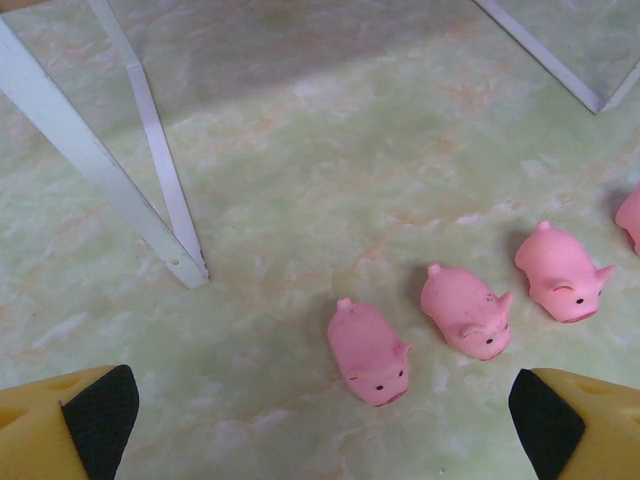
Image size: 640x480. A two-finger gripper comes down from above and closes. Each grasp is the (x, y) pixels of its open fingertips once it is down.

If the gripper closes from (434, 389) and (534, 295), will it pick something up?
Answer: No

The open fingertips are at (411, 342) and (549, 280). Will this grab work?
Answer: No

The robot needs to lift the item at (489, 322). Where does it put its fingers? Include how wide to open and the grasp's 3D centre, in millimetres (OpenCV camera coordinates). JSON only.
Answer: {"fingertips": [[426, 355], [488, 277]], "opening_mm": 54, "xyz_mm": [69, 38, 196]}

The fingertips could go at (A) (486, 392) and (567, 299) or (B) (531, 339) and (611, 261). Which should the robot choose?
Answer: B

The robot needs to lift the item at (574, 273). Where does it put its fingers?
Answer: [[500, 217], [617, 346]]

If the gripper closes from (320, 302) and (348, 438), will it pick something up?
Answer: No

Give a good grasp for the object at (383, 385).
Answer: [[320, 389], [408, 322]]

